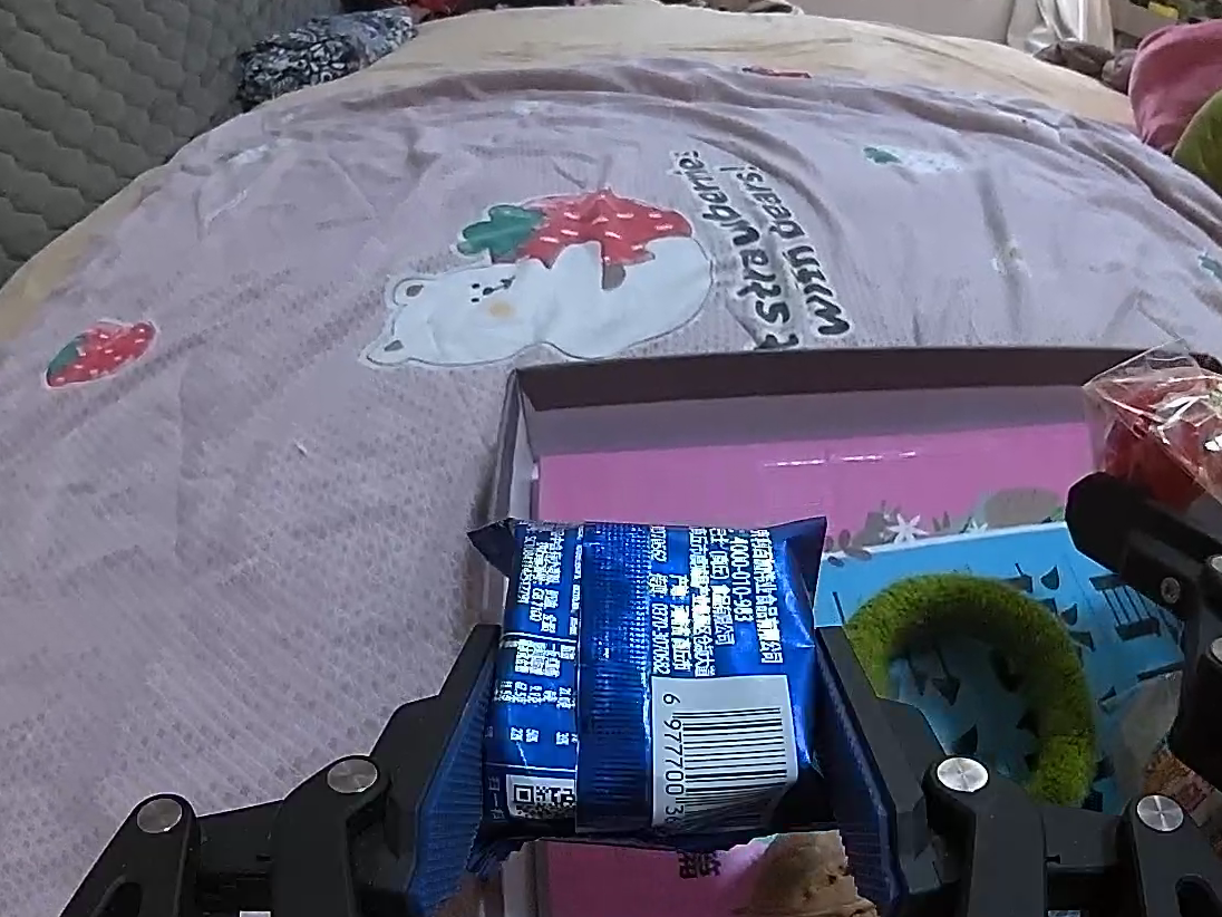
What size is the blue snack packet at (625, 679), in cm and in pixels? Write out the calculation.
True size ~ 5.0 cm
Opposite edges: (495, 679), (813, 679)
Apparent size = 813 - 495 = 318 px
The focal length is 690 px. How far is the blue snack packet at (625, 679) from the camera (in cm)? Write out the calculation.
Distance from the camera = focal length * true size / apparent size = 690 * 5.0 / 318 = 10.8 cm
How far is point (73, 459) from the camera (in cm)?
21.4
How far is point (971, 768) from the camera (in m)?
0.076
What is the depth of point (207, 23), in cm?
66.7
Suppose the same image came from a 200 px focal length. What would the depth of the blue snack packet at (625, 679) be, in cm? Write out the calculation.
Distance from the camera = focal length * true size / apparent size = 200 * 5.0 / 318 = 3.1 cm
